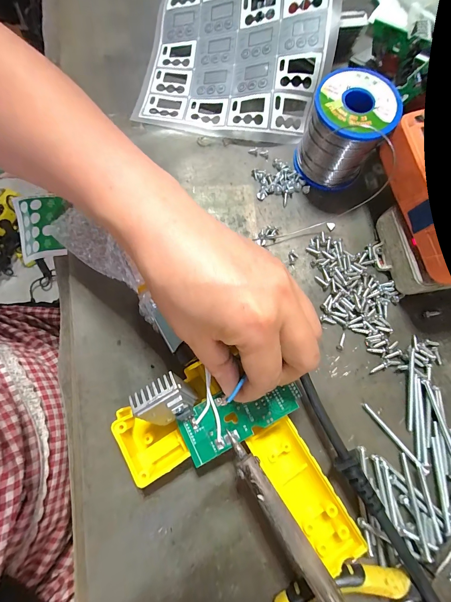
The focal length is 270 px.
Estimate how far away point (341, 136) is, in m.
0.206
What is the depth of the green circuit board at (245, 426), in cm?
18.1
